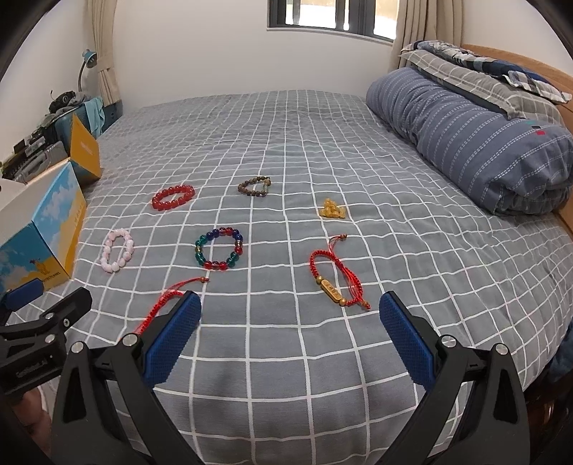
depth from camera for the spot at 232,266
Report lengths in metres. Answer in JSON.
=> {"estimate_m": 0.243}
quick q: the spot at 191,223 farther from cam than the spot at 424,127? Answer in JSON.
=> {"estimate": false}
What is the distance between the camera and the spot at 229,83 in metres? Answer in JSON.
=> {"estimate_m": 0.953}
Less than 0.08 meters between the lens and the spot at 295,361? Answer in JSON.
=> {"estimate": false}
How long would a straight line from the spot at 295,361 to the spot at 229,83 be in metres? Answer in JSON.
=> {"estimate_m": 1.253}
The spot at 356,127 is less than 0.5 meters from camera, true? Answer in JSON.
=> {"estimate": false}
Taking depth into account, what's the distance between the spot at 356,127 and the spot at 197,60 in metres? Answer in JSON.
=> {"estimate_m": 0.932}
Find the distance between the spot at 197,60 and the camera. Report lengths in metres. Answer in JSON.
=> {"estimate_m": 0.836}
